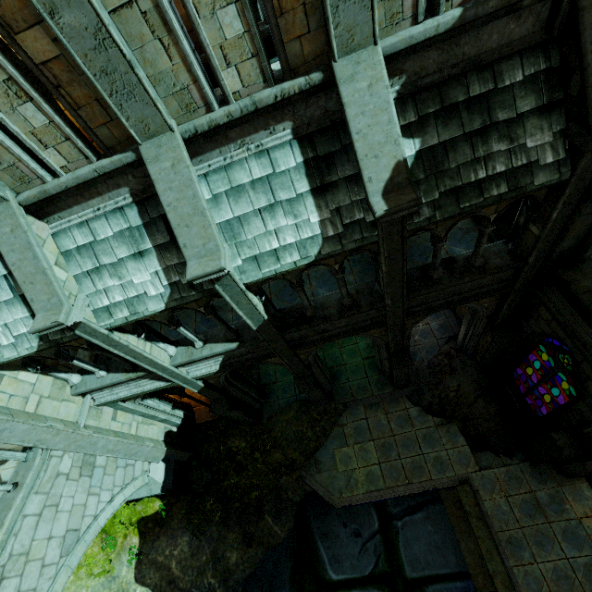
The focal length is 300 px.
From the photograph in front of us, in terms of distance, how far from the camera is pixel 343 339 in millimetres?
13719

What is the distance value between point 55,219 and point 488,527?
14192 millimetres

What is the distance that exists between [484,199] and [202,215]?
4802 millimetres

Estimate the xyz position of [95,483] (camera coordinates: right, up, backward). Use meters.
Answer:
(-6.07, -5.68, -8.98)

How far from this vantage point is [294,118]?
16.2ft

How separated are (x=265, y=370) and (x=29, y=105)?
1186 centimetres

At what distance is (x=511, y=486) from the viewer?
9.55 m

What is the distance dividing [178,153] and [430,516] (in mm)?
12731

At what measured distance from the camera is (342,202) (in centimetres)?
526

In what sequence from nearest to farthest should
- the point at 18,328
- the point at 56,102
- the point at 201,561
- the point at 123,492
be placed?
1. the point at 56,102
2. the point at 18,328
3. the point at 123,492
4. the point at 201,561

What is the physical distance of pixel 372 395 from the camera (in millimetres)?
12070

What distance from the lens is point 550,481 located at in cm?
935

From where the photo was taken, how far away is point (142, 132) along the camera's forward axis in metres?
4.56

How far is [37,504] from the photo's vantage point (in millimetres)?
7406

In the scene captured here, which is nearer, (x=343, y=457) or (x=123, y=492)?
(x=123, y=492)

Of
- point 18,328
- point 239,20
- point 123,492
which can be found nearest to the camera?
point 239,20

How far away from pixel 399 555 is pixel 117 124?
13718mm

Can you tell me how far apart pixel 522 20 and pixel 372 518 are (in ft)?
43.6

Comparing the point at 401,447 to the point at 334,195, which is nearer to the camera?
the point at 334,195

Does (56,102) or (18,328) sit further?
(18,328)

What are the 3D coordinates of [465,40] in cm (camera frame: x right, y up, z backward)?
(254, 383, -443)

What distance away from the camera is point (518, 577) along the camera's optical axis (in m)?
8.47

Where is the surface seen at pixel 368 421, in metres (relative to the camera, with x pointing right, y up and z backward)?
(2.89, -4.99, -11.78)
